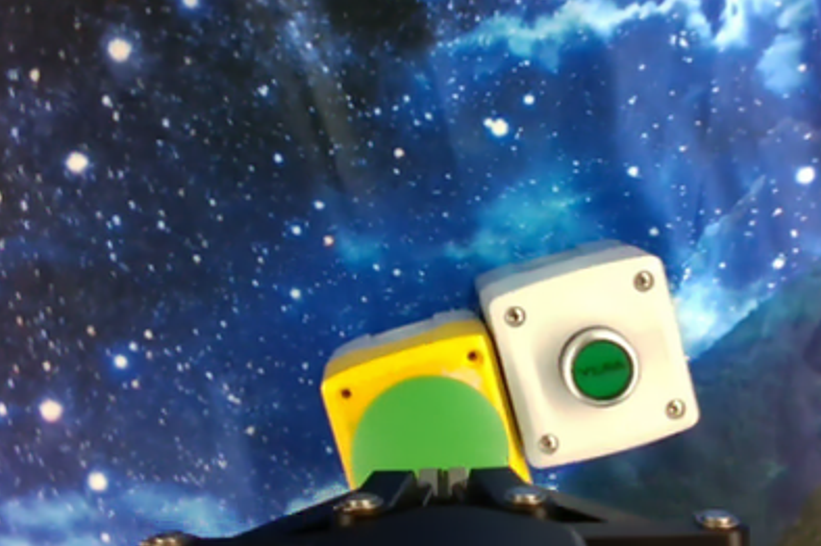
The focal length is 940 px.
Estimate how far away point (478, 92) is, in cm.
42.4
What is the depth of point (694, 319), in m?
0.44
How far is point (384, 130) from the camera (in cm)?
42.3
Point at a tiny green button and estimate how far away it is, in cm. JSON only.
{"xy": [601, 363], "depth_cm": 35.7}
